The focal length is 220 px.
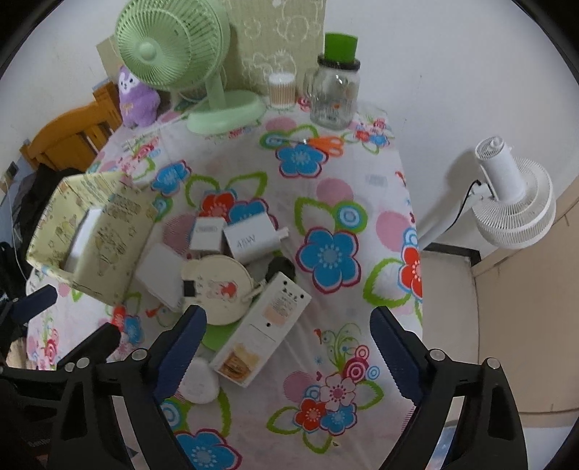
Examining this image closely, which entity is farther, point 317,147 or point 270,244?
point 317,147

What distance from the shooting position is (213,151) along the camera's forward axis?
1.152ft

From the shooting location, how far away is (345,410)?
0.188 metres

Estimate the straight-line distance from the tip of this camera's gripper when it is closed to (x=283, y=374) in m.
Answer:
0.125

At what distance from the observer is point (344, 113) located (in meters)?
0.333

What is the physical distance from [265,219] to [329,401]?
218 mm

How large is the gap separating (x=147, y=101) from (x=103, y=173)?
0.987 ft

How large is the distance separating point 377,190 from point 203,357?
32.5 cm

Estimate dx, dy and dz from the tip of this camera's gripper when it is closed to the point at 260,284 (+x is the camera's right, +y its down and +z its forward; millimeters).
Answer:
(-31, 3, 106)

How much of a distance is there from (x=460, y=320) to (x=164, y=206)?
1.348 meters

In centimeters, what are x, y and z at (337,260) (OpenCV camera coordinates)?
(6.0, 1.6, 26.3)

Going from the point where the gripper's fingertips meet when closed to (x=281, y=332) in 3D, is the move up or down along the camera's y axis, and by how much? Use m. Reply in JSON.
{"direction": "down", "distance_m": 0.048}

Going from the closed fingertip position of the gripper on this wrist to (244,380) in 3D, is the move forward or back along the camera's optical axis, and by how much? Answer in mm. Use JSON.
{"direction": "forward", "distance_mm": 60}

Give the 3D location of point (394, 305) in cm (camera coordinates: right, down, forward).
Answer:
(12.7, 6.9, 23.7)

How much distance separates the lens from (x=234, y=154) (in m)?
0.346

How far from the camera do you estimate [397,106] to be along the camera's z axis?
0.417 meters

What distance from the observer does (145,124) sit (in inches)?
16.14

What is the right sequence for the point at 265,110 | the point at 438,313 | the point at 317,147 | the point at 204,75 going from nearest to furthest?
the point at 204,75 < the point at 317,147 < the point at 265,110 < the point at 438,313

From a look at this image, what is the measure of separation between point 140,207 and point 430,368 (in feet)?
1.076

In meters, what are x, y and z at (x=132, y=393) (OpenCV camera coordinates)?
(-0.051, 0.048, 0.048)

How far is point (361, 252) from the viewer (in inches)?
10.52

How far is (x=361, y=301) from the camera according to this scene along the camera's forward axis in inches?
9.48

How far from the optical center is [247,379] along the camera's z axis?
0.623 ft

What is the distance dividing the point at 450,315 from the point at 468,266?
347 mm

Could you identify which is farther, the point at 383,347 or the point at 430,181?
the point at 430,181

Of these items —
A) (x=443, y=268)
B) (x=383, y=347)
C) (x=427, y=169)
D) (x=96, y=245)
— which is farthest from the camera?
(x=443, y=268)

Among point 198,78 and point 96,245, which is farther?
point 198,78
